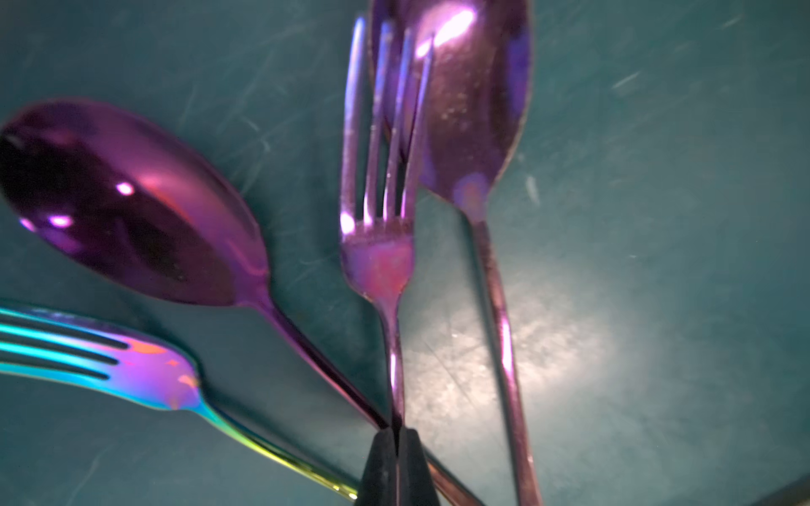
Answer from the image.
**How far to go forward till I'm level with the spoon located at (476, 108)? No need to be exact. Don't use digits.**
one inch

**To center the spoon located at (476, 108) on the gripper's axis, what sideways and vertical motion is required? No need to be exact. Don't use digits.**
right by one inch, then up by three inches

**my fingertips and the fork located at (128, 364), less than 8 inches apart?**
yes

